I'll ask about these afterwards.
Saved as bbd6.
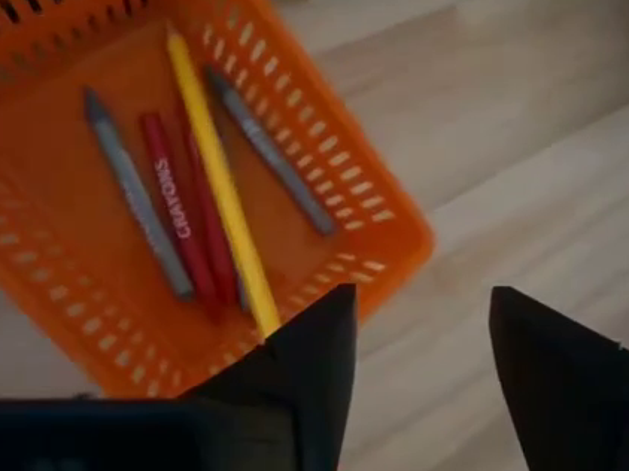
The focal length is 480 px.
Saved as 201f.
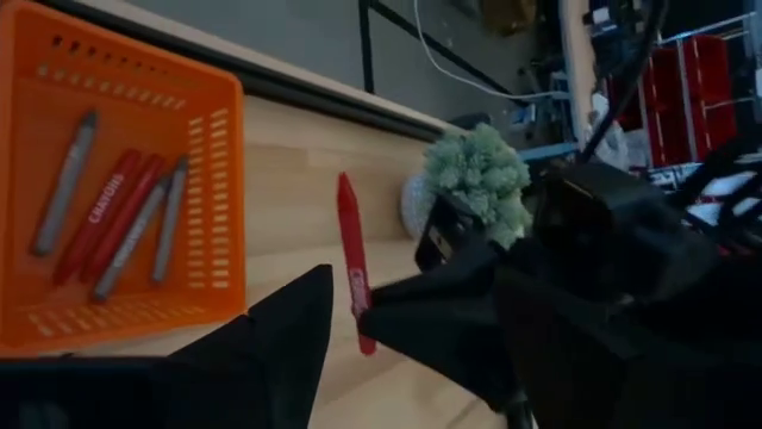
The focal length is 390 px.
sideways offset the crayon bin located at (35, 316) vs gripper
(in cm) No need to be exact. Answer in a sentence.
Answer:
For the fingers to line up with the crayon bin located at (35, 316), the hand should shift 18 cm left.
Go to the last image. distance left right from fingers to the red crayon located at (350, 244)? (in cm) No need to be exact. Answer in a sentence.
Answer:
The lateral shift required before the jaws line up with the red crayon located at (350, 244) is 2 cm left.
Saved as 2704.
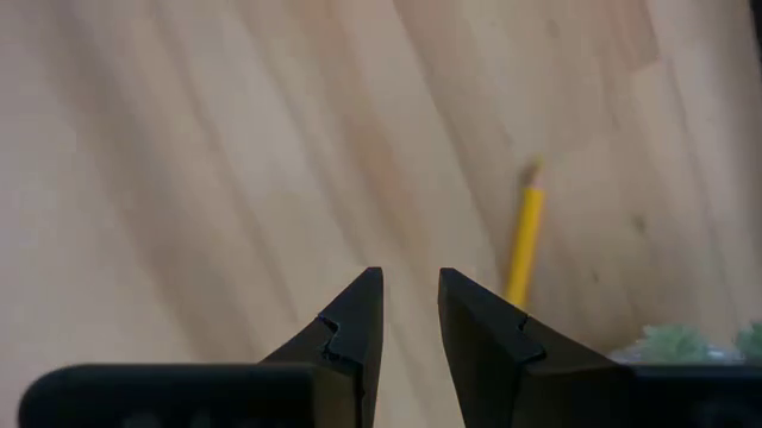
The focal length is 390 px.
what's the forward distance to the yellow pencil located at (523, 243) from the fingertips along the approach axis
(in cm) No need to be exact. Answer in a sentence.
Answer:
The fingertips would come level with the yellow pencil located at (523, 243) after a forward move of 6 cm.
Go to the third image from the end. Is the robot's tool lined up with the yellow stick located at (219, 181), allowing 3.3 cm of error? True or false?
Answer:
false
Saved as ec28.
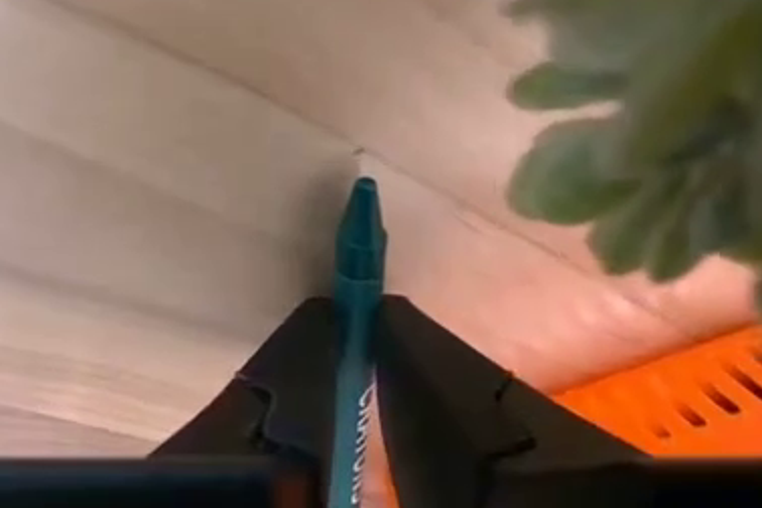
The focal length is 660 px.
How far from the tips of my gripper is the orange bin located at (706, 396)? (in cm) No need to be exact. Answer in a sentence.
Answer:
The gap between the jaw tips and the orange bin located at (706, 396) is about 7 cm.
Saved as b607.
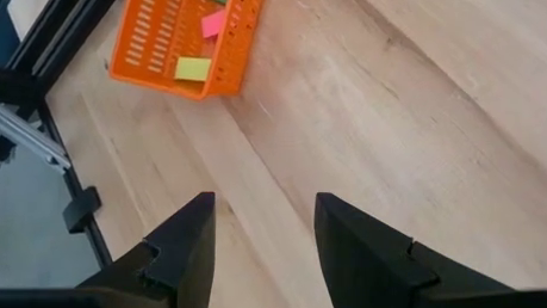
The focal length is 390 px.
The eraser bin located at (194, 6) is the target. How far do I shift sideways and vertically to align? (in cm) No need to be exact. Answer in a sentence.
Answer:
Aiming the tool tip at the eraser bin located at (194, 6) without moving forward requires 5 cm left and 5 cm up.
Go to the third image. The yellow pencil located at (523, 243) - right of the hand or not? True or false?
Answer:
true
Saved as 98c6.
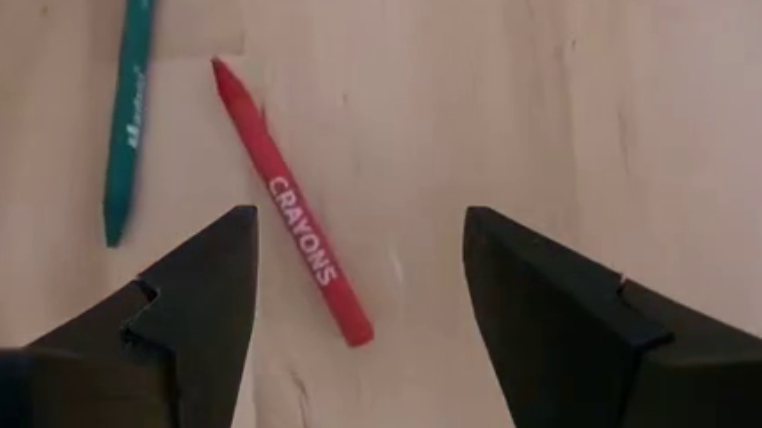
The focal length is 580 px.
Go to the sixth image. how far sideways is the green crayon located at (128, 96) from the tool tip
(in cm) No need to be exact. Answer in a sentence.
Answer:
Lining my fingers up with the green crayon located at (128, 96) takes a sideways move of 6 cm left.
